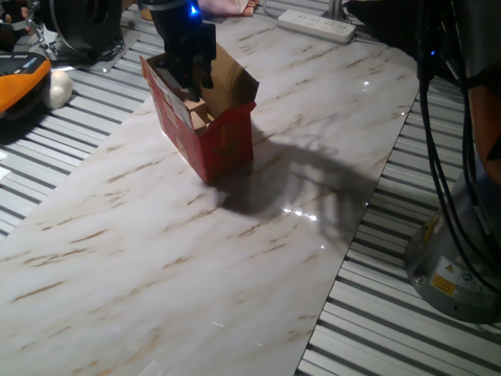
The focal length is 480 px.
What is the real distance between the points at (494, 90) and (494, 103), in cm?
1.4
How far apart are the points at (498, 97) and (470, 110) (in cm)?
3.9
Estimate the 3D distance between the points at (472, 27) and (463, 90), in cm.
7.0
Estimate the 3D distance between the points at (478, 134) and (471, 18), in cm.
12.0
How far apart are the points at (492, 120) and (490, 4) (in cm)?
11.4
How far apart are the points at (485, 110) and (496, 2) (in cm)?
10.5
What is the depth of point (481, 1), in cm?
46.8
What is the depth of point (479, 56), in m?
0.493
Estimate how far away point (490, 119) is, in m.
0.500
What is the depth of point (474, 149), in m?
0.535
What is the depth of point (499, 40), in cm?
47.1
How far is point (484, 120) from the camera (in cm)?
50.6
